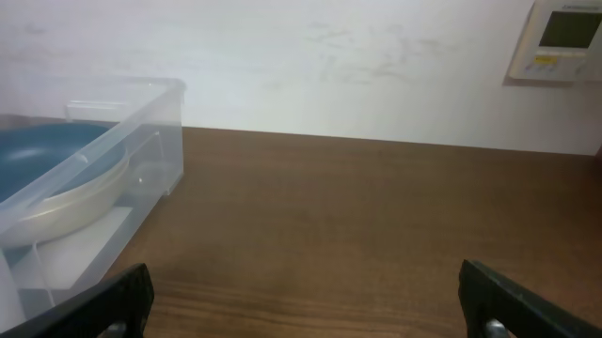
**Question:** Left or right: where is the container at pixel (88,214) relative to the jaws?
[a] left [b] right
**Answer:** a

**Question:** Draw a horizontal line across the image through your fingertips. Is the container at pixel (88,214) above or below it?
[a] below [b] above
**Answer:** b

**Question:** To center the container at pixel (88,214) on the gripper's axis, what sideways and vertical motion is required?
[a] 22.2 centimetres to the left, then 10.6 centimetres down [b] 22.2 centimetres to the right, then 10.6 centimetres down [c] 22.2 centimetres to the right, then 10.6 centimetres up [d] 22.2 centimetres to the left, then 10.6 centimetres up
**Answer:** a

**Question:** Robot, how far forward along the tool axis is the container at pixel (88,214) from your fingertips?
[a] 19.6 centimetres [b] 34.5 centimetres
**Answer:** a

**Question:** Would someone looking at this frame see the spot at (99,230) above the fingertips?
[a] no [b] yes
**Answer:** b

